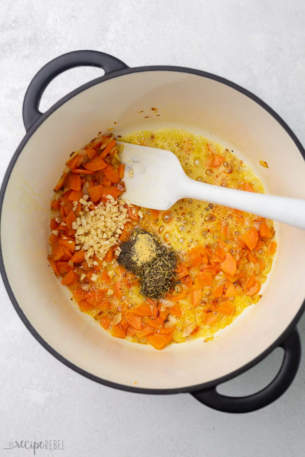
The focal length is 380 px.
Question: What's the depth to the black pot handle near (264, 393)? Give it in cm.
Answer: around 31.7 cm

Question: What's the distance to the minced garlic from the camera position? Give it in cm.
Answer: around 39.6 cm

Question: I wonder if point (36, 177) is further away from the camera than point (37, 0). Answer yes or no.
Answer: no

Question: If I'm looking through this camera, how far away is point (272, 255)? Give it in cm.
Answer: around 41.7 cm

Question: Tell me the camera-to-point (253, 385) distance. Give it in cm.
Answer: around 41.3 cm

